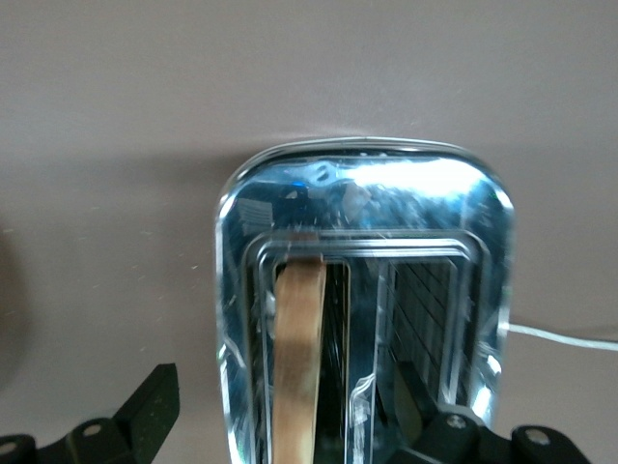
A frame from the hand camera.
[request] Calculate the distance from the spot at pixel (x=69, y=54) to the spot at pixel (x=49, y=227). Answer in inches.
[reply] 6.3 inches
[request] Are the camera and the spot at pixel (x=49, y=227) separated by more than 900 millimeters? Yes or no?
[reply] No
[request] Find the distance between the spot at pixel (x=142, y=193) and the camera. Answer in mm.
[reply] 355 millimeters
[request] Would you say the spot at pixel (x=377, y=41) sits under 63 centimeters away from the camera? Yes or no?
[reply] Yes
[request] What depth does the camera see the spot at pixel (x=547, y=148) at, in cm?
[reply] 35.2 centimeters
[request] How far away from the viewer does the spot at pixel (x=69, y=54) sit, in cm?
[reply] 32.5 centimeters
